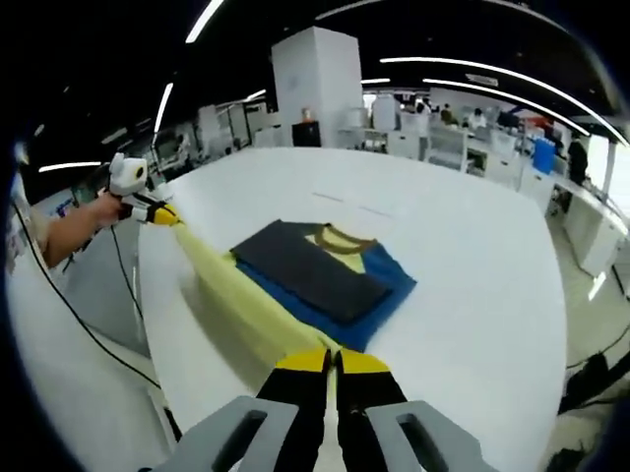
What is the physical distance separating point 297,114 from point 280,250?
3.030 metres

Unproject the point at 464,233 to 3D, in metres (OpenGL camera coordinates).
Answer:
(0.309, 0.038, -0.386)

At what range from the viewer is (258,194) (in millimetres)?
679

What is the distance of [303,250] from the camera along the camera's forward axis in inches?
15.31

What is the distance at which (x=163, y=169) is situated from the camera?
3713mm

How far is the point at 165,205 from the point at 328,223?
13.46 inches

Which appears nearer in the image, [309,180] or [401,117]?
[309,180]

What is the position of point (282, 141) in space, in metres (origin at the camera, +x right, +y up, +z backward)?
(-0.686, 1.792, -3.030)

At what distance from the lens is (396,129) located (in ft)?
6.733

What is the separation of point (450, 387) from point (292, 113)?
3.413 meters

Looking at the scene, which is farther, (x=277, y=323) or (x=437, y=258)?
(x=437, y=258)

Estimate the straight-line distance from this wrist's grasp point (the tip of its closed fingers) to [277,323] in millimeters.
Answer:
45

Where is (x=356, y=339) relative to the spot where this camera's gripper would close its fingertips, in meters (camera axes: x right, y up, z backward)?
(0.027, -0.048, -0.098)

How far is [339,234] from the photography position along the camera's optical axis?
423 millimetres

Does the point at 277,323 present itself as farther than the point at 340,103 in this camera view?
No

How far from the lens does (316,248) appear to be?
0.390 metres

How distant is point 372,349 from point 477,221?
426 mm

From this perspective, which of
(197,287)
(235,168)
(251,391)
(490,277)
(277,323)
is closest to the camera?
(277,323)

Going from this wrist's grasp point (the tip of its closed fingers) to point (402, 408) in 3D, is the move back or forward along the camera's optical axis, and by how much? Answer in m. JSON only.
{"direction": "back", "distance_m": 0.078}

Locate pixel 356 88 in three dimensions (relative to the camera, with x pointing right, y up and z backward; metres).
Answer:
(0.513, 2.539, -2.524)

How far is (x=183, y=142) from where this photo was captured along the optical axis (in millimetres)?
3771

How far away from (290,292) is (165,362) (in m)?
0.235

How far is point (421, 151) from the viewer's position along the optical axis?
6.279ft

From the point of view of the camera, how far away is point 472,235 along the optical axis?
0.378 meters

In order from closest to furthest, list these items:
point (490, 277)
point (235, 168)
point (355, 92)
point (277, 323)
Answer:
point (277, 323), point (490, 277), point (235, 168), point (355, 92)

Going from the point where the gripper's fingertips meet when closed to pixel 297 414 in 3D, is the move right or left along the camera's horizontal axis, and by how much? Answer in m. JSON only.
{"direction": "left", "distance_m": 0.020}

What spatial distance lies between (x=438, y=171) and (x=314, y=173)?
0.521 meters
